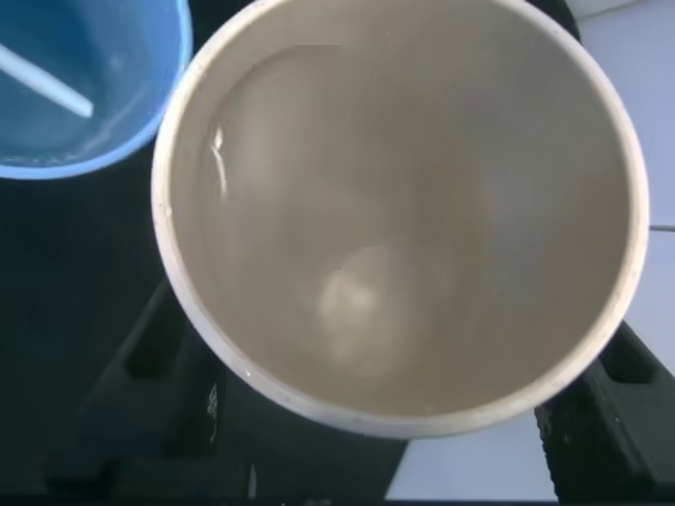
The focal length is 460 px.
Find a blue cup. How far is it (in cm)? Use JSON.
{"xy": [34, 79], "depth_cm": 18.1}
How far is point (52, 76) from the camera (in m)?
0.184
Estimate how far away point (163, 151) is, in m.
0.073
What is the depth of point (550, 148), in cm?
9.5
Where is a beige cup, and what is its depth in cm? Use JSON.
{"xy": [400, 191], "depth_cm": 12.7}
